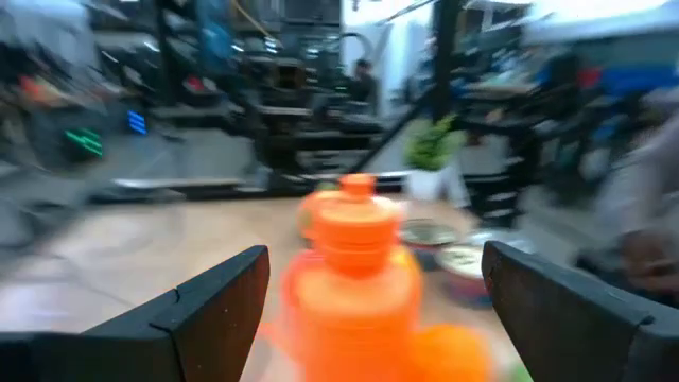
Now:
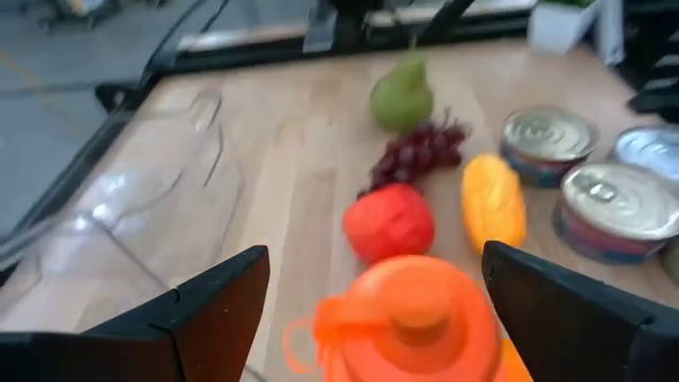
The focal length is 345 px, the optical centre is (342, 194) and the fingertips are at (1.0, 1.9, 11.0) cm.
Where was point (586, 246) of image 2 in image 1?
[465, 295]
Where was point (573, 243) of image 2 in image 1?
[457, 296]
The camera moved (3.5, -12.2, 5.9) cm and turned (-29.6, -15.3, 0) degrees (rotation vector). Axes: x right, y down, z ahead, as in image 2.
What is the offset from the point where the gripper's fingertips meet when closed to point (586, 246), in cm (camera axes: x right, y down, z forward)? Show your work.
Same point in image 1: (465, 295)
Lens distortion: small
Without the rotation = (465, 295) rotated by (29.6, 15.3, 0) degrees = (581, 113)
Parallax in y = 113 − 246 = -133 px
Pixels from centre = 113 − 194 = -81 px
Depth = (focal length × move down − pixels from centre × move ahead) ÷ parallax = (345 × (-12.2) − (-81) × 5.9) ÷ (-133) = (-4209 − (-477.9)) ÷ (-133) = -3731.1 ÷ (-133) = 28.1 cm
Right of the camera ≈ 20.2 cm
Down from the camera ≈ 4.3 cm
Offset = (right, down, depth) − fingertips = (20.2, 4.3, 28.1) − (1.0, 1.9, 11.0) = (19.2, 2.4, 17.1) cm
Between the fingers? no
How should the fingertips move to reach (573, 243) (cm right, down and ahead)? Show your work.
Same point in image 1: (457, 296)
Lens distortion: small
Without the rotation = (457, 296) rotated by (29.6, 15.3, 0) degrees = (571, 114)
Parallax in y = 114 − 243 = -129 px
Pixels from centre = 114 − 194 = -80 px
Depth = (focal length × move down − pixels from centre × move ahead) ÷ parallax = (345 × (-12.2) − (-80) × 5.9) ÷ (-129) = (-4209 − (-472)) ÷ (-129) = -3737 ÷ (-129) = 29.0 cm
Right of the camera ≈ 19.7 cm
Down from the camera ≈ 4.2 cm
Offset = (right, down, depth) − fingertips = (19.7, 4.2, 29.0) − (1.0, 1.9, 11.0) = (18.7, 2.3, 18.0) cm
Between the fingers? no
